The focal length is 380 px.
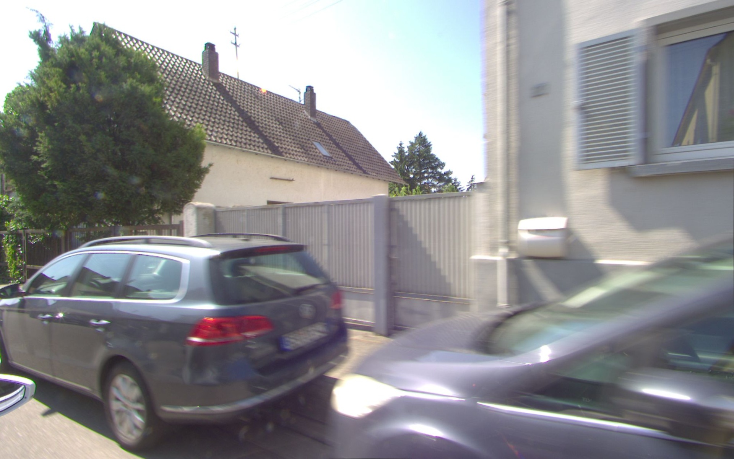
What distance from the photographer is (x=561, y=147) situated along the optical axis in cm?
385

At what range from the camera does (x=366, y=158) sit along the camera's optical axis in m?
22.4

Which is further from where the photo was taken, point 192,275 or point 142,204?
point 142,204

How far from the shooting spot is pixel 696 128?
3.55 m

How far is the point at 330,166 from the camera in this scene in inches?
696

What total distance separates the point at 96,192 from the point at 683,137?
1102 centimetres

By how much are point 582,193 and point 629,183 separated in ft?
1.26

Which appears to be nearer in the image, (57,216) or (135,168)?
(135,168)

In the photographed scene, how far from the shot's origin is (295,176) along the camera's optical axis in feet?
54.3

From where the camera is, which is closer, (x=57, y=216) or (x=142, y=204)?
(x=142, y=204)

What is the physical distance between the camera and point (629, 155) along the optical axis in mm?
3431

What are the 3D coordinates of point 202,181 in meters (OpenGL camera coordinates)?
(-5.23, 1.67, -11.88)

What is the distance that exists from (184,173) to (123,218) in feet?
6.07

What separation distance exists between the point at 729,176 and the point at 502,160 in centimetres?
185

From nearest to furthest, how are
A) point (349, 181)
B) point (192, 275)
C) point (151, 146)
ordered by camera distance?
1. point (192, 275)
2. point (151, 146)
3. point (349, 181)

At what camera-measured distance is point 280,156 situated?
14948 mm

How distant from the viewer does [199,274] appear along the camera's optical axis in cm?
265

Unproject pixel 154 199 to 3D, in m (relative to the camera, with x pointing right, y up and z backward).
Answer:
(-5.35, 0.91, -9.42)

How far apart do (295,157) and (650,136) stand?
13.9 meters

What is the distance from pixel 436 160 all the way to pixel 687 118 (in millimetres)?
77333

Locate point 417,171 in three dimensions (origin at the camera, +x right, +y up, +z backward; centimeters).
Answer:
(1056, 1306, -7885)

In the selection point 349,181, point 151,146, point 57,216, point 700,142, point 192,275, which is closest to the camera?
point 192,275

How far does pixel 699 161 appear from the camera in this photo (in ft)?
11.0
